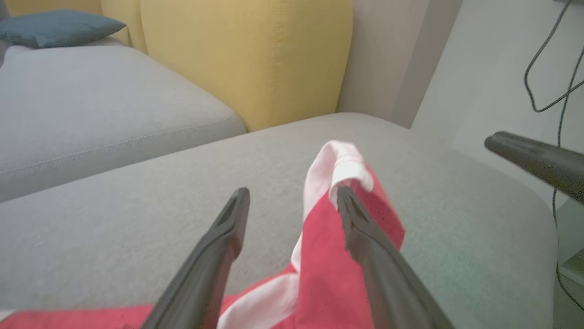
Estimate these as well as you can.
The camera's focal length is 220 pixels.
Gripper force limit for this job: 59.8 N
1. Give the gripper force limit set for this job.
59.8 N
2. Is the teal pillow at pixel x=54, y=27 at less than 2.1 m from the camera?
Yes.
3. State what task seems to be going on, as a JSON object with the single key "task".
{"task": "picking up or handling a piece of fabric with a gripper"}
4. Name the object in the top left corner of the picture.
a teal pillow
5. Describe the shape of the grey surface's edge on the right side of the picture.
It bends around in a smooth, rounded curve.
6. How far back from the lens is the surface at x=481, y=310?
Approximately 0.203 m.
